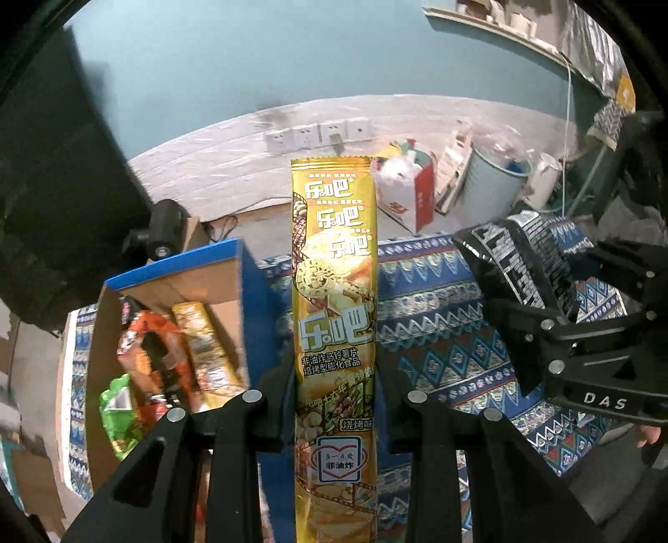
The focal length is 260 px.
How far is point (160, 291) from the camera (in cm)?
28.7
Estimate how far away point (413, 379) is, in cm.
27.2
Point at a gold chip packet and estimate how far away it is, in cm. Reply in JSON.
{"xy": [334, 292], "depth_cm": 10.4}
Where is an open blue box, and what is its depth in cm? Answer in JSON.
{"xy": [250, 301], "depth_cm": 22.4}
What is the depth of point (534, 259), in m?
0.118
